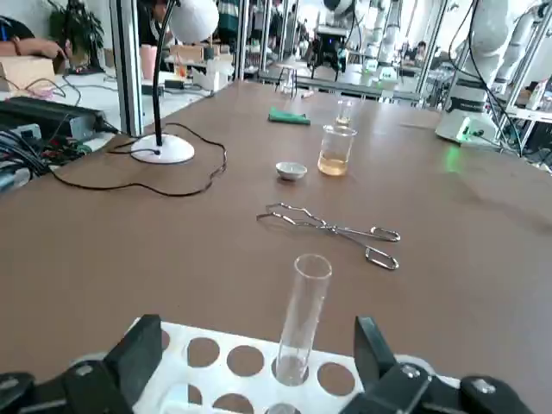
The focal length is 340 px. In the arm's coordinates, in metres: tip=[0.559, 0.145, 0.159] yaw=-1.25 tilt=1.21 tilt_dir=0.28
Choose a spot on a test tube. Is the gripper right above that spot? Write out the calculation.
Test tube: at (313, 269)
Spot straight below the gripper: (251, 404)
Error right in the picture ≈ 0.024 m
Error up in the picture ≈ 0.019 m
Picture right, in the arm's axes = (cos(yaw), sin(yaw)) = (cos(-1.25), sin(-1.25)) = (0.315, -0.949)
Picture up, in the arm's axes = (-sin(yaw), cos(yaw)) = (0.949, 0.315)
Move = error right · picture right + error up · picture up = 0.024 · (0.315, -0.949) + 0.019 · (0.949, 0.315) = (0.026, -0.017) m
Target = tip + move = (0.559, 0.145) + (0.026, -0.017) = (0.585, 0.128) m
Length of the move = √(0.026² + (-0.017)²) = 0.031 m
Lined up (within 0.02 m)? 0.031 ≥ 0.02, so no
